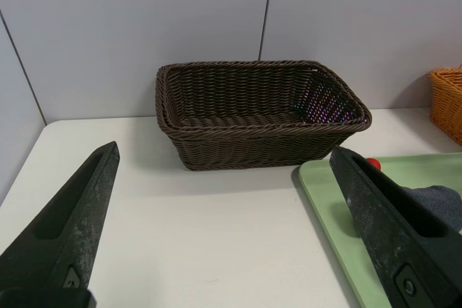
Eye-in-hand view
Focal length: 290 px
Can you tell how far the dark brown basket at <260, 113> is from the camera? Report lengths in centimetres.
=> About 54.8 centimetres from the camera.
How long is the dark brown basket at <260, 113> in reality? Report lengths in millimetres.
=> 290 millimetres.
